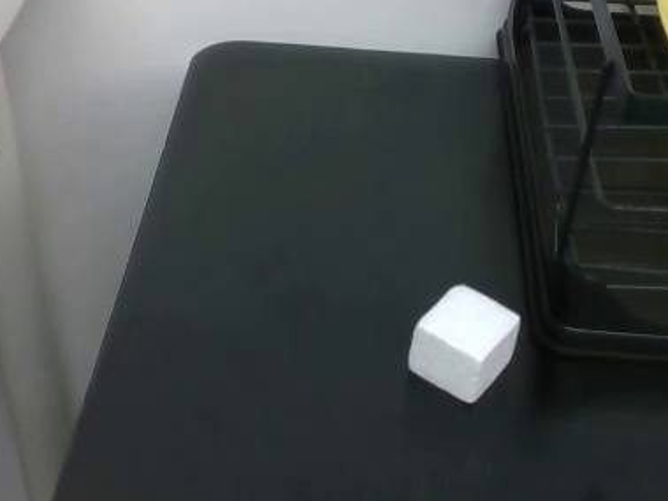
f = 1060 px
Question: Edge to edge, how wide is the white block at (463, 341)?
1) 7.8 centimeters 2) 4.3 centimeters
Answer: 2

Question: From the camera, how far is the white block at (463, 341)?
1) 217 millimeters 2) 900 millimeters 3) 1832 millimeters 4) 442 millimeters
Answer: 4

